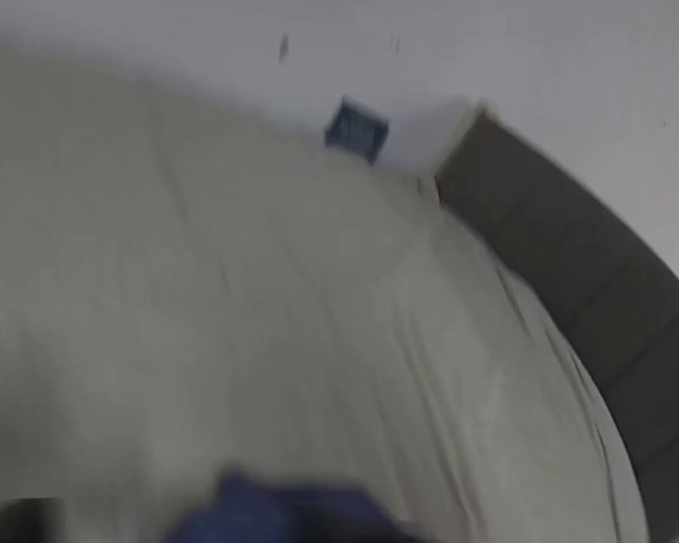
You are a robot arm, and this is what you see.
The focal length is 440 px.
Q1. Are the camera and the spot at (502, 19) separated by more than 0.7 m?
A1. yes

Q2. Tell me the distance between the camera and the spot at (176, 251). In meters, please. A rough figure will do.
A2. about 0.39 m

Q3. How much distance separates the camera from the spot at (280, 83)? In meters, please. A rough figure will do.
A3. about 1.11 m

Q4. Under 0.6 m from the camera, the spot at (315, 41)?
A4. no

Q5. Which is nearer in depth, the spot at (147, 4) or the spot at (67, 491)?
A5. the spot at (67, 491)

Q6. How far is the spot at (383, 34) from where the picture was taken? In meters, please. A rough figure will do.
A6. about 1.12 m

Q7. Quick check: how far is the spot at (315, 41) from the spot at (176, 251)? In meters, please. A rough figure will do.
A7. about 0.90 m

